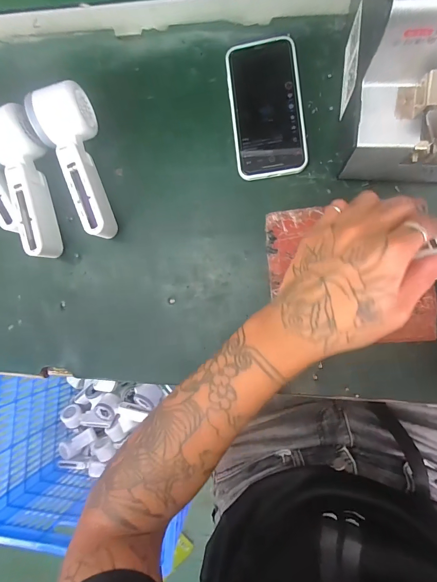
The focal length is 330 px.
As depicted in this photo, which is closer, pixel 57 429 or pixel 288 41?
pixel 288 41

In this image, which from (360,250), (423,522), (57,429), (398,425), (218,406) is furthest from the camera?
(57,429)

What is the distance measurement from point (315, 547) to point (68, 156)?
0.453m

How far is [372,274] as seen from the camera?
22.4 cm

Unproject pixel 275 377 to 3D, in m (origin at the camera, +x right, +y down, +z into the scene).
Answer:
(0.041, 0.063, 0.244)

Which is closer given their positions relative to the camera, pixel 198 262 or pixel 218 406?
pixel 218 406

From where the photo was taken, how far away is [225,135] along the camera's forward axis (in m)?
0.368

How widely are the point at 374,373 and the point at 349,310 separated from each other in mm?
325

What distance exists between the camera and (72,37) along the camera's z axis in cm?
39.8

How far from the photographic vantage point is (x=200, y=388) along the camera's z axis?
26.9cm

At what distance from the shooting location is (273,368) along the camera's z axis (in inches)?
9.53

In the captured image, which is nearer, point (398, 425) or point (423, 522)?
point (423, 522)

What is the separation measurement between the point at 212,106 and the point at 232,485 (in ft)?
1.651

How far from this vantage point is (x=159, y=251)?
38.2 centimetres

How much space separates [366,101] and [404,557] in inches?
15.84

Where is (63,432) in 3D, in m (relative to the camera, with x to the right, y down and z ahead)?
(-0.495, 0.452, 1.070)

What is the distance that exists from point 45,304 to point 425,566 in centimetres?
46.1

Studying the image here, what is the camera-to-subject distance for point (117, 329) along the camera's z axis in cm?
38.7

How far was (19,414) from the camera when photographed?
869 millimetres

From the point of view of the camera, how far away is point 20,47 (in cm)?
39.8

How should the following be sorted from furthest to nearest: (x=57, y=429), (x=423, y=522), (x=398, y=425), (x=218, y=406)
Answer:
1. (x=57, y=429)
2. (x=398, y=425)
3. (x=423, y=522)
4. (x=218, y=406)

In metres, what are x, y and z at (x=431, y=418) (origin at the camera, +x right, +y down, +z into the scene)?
(0.295, 0.176, 0.463)

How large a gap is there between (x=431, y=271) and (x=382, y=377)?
297 mm
